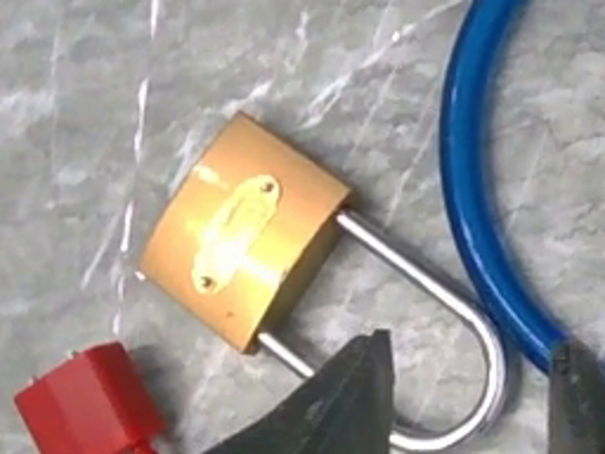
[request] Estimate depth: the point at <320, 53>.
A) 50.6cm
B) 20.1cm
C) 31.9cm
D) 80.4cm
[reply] C)
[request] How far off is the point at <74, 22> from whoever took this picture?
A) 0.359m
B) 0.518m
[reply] A)
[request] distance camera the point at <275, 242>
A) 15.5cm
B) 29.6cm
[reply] B)
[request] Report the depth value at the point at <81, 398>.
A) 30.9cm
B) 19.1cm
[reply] A)
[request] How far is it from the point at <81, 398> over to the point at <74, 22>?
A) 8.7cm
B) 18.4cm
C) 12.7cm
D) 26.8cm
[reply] C)
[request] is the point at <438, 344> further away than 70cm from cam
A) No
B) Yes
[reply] A)
